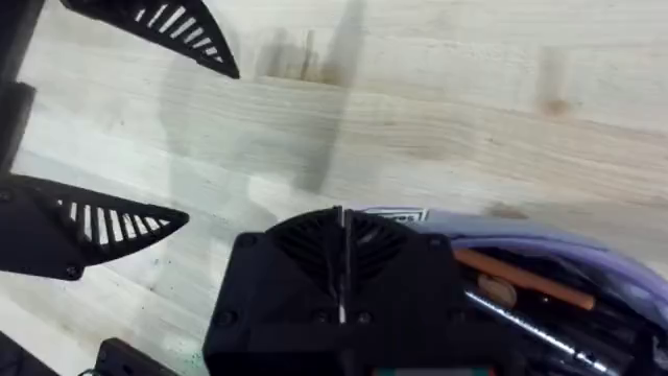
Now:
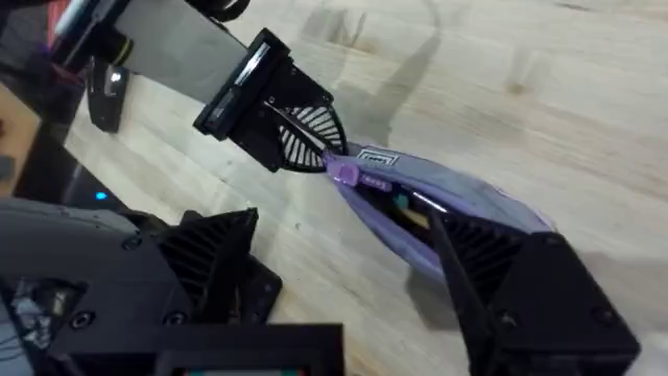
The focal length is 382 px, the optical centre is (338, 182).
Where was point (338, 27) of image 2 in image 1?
[277, 55]
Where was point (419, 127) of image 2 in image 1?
[424, 178]
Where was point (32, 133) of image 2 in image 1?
out of view
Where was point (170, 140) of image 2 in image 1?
hidden
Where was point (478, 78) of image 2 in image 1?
[495, 99]
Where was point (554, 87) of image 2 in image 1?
[611, 96]
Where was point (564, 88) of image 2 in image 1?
[626, 96]
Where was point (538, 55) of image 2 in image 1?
[575, 56]
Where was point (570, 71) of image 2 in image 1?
[628, 72]
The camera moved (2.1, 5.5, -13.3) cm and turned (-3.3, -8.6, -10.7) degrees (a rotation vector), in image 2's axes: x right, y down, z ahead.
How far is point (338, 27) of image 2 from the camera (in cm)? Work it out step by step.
In image 1: (277, 55)
Lens distortion: small
Corrected for the turn = (277, 55) rotated by (3.3, 8.6, 10.7) degrees = (361, 27)
Disparity in x = 361 − 338 = 23 px
Pixels from centre = 361 − 338 = 23 px
Depth = (focal length × move right − pixels from centre × move ahead) / disparity = (382 × 2.1 − 23 × (-13.3)) / 23 = (802.2 − (-305.9)) / 23 = 1108.1 / 23 = 48.2 cm
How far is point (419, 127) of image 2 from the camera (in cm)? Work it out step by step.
In image 1: (424, 178)
Lens distortion: small
Corrected for the turn = (424, 178) rotated by (3.3, 8.6, 10.7) degrees = (488, 178)
Disparity in x = 488 − 419 = 69 px
Pixels from centre = 488 − 338 = 150 px
Depth = (focal length × move right − pixels from centre × move ahead) / disparity = (382 × 2.1 − 150 × (-13.3)) / 69 = (802.2 − (-1995)) / 69 = 2797.2 / 69 = 40.5 cm
